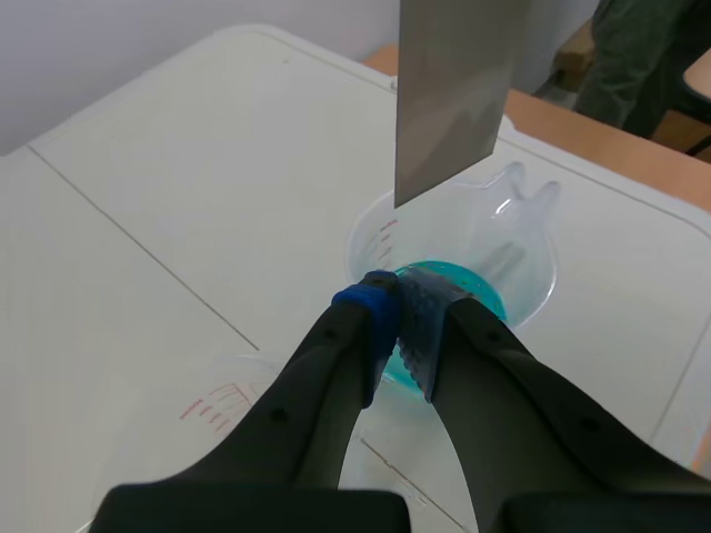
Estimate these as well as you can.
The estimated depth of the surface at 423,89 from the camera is 12.0 centimetres.
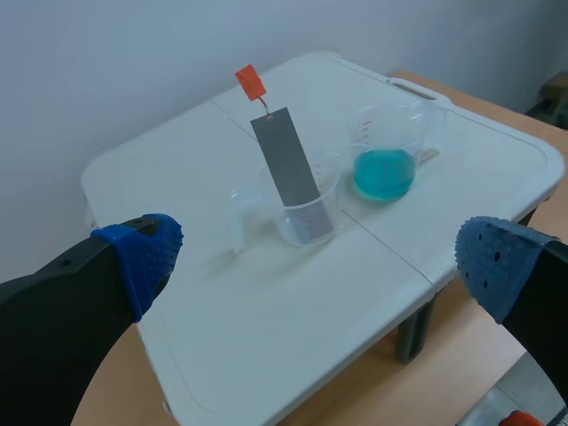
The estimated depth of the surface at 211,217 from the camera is 47.6 centimetres.
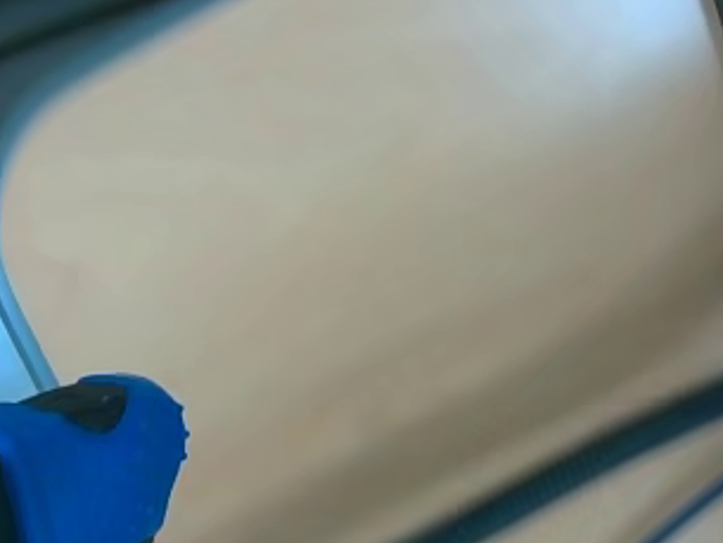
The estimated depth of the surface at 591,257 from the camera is 30.1 centimetres.
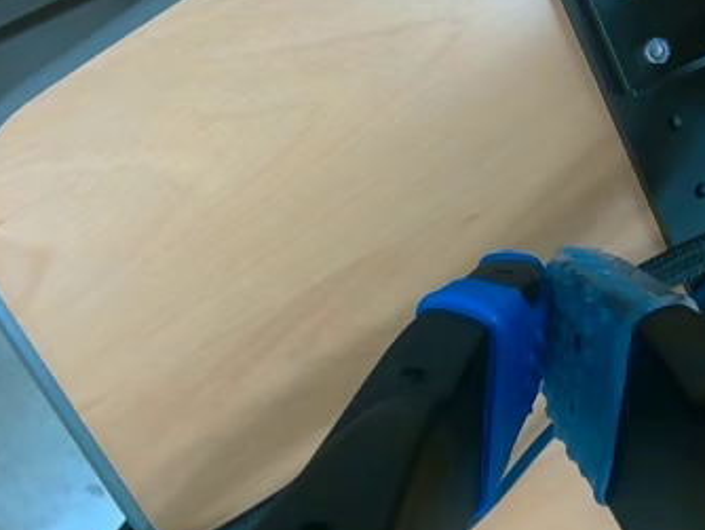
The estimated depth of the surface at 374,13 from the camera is 30.9 centimetres.
